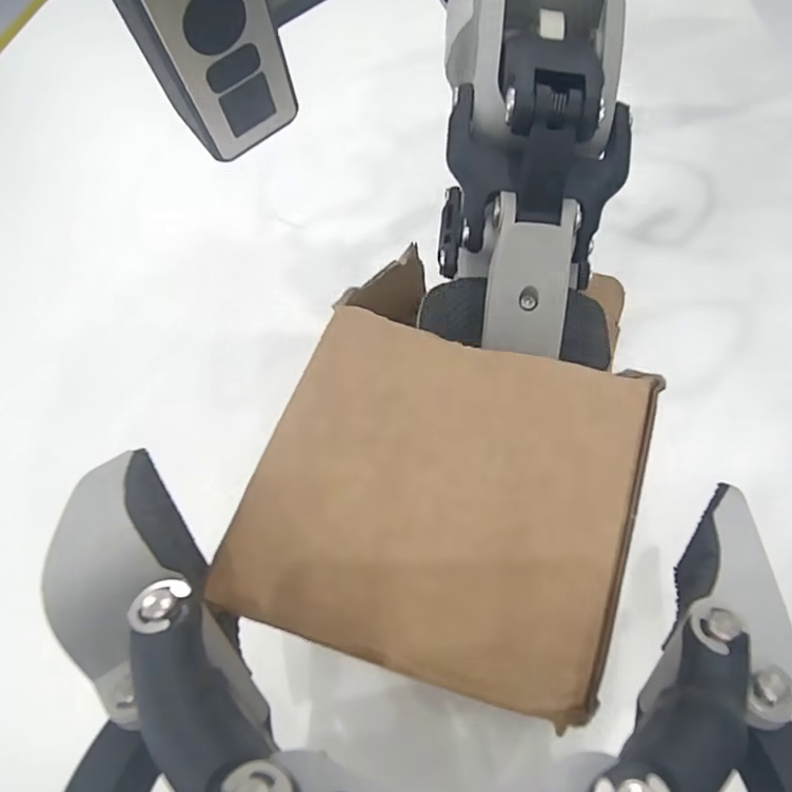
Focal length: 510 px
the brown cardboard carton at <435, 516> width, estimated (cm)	8.3
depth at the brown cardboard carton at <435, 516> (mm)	109
